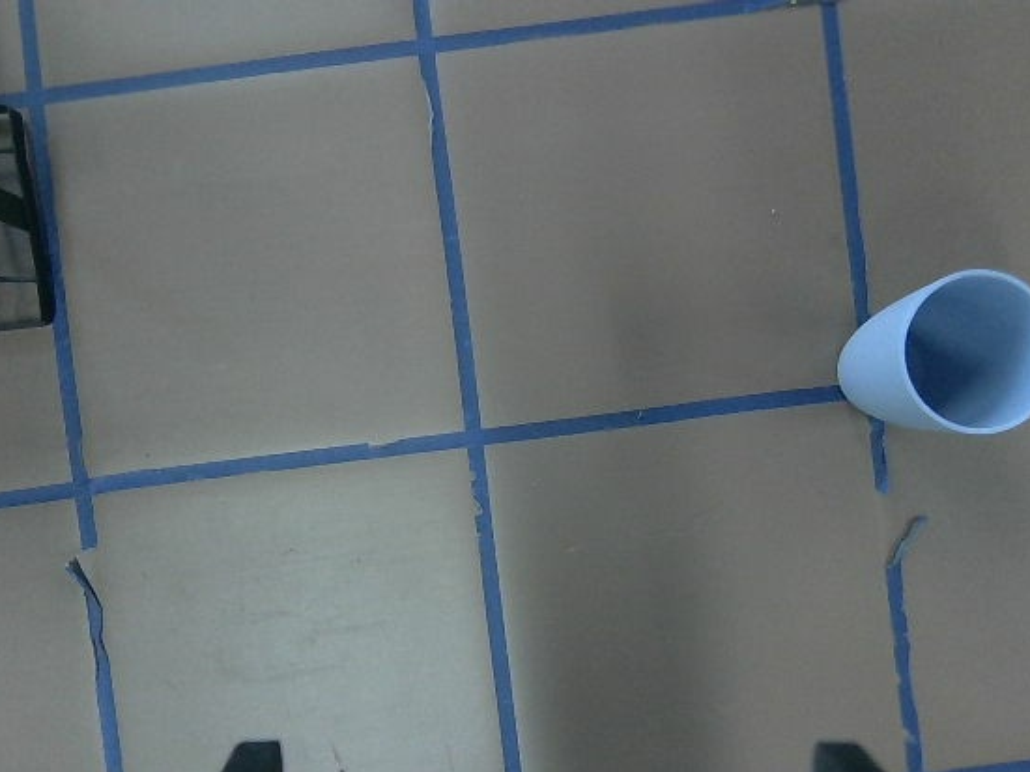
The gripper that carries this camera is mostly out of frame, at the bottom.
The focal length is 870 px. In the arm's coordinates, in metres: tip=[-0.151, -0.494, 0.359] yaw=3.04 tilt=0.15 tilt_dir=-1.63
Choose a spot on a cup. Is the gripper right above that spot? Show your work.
Cup: at (961, 356)
Spot straight below the gripper: (504, 571)
Gap right in the image: about 0.258 m
Gap up in the image: about 0.121 m
Image right, in the arm's axes = (cos(yaw), sin(yaw)) = (cos(3.04), sin(3.04)) = (-0.995, 0.101)
Image up, in the arm's axes = (-sin(yaw), cos(yaw)) = (-0.101, -0.995)
Move = gap right * image right + gap up * image up = 0.258 * (-0.995, 0.101) + 0.121 * (-0.101, -0.995) = (-0.269, -0.094) m
New position = tip + move = (-0.151, -0.494) + (-0.269, -0.094) = (-0.420, -0.588) m
Distance to move = sqrt((-0.269)^2 + (-0.094)^2) = 0.285 m
Lined up (within 0.02 m)? 0.285 >= 0.02, so no
